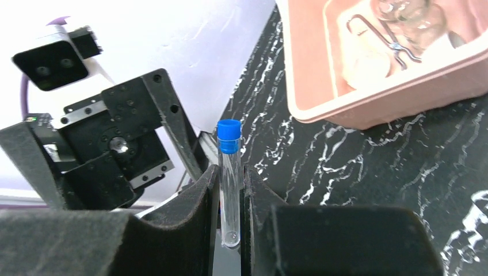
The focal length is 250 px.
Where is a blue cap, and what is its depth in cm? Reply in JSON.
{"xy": [228, 126], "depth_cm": 13.3}
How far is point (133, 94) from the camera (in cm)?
22.5
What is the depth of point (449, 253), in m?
0.28
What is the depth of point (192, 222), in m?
0.07
